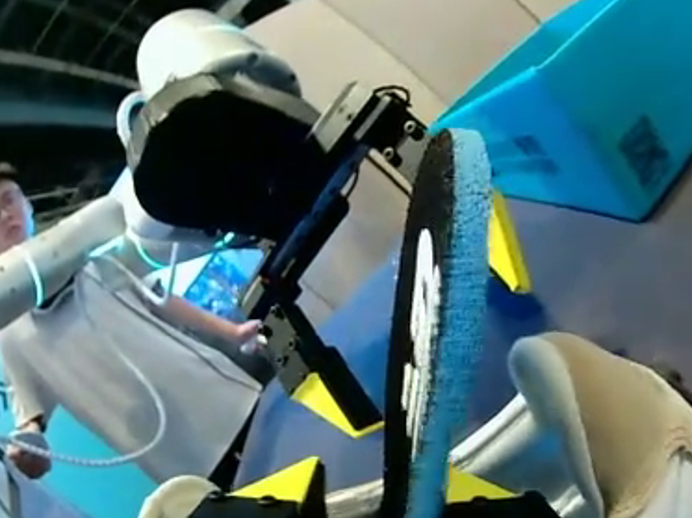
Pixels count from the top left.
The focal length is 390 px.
Camera distance of the spot at pixel x=494, y=117?
The camera's distance to the spot at pixel x=494, y=117 comes out to 0.34 m.
Could you estimate how far the spot at pixel x=668, y=355 is from the camera?
The depth at the spot at pixel x=668, y=355 is 0.15 m.
From where the camera stands, is the spot at pixel x=386, y=138 or the spot at pixel x=106, y=62 closer?
Of the spot at pixel x=386, y=138 and the spot at pixel x=106, y=62, nearest the camera position is the spot at pixel x=386, y=138.
